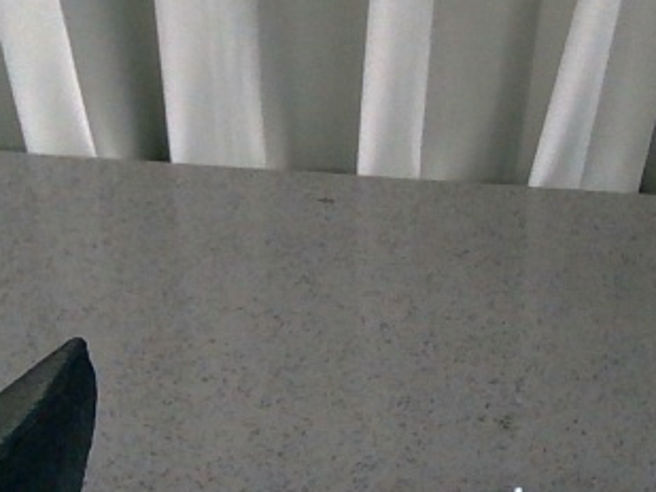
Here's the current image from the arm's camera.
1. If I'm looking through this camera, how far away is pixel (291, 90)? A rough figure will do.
656 mm
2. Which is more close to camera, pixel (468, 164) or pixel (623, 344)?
Pixel (623, 344)
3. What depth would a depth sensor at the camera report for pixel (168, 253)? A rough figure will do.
591 mm
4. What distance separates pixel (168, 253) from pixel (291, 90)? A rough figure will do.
164 mm
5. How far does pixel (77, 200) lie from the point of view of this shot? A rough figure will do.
647 mm
